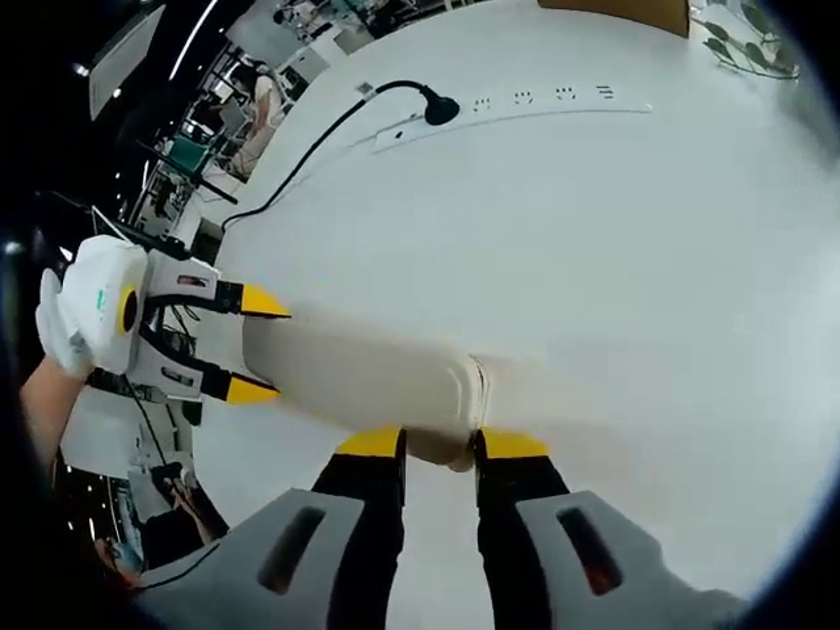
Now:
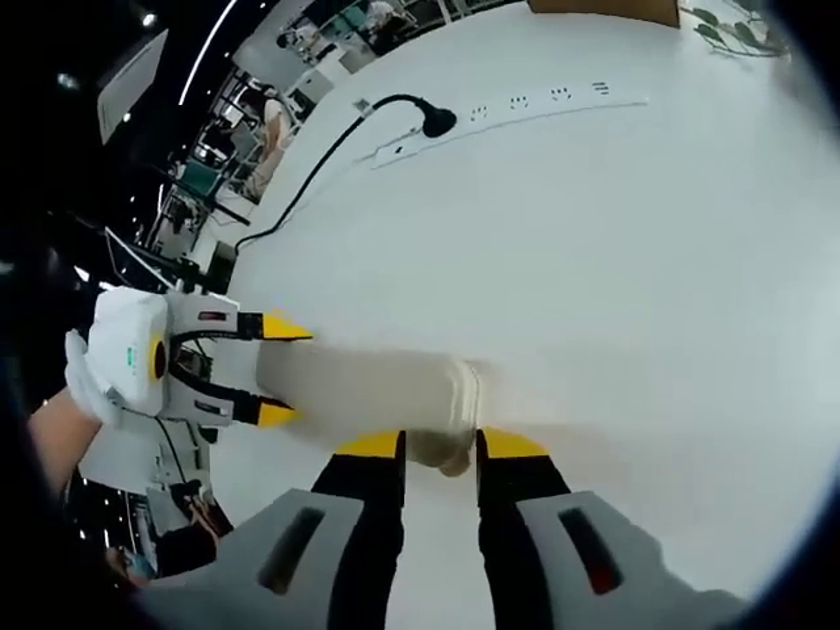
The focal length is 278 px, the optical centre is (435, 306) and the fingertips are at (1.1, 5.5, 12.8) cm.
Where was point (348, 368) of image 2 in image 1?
[339, 353]
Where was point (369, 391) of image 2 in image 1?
[359, 383]
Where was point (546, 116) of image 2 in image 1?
[551, 113]
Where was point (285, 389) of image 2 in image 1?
[271, 371]
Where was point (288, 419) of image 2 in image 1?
[268, 399]
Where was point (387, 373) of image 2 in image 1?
[378, 366]
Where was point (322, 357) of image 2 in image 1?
[311, 341]
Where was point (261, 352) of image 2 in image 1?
[245, 331]
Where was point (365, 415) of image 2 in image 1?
[358, 404]
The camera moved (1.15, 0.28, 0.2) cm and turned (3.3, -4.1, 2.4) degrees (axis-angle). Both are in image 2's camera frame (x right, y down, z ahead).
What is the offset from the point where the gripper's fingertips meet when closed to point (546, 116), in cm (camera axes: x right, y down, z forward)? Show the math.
Same point in image 1: (551, 113)
Lens distortion: large, but it mostly cancels out here
Without the rotation = (551, 113) rotated by (-3.3, 4.1, -2.4) degrees = (562, 125)
Parallax in x = 562 - 546 = 16 px
Pixels from centre = 562 - 435 = 127 px
Depth = (focal length · move right - pixels from centre · move ahead) / parallax = (278 · 1.15 - 127 · 0.2) / 16 = (319.7 - 25.4) / 16 = 294.3 / 16 = 18.4 cm
Right of the camera ≈ 9.6 cm
Down from the camera ≈ -16.4 cm
Offset = (right, down, depth) - fingertips = (9.6, -16.4, 18.4) - (1.1, 5.5, 12.8) = (8.5, -21.9, 5.6) cm
Is that point where the fingertips would close? no
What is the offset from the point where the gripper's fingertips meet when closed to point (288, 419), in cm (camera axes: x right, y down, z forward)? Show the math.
Same point in image 1: (268, 399)
Lens distortion: too large to triangulate
Depth ≈ 19.3 cm
Right of the camera ≈ -12.2 cm
Down from the camera ≈ 9.3 cm
Offset = (right, down, depth) - fingertips = (-12.2, 9.3, 19.3) - (1.1, 5.5, 12.8) = (-13.3, 3.8, 6.5) cm
Is that point where the fingertips would close? no
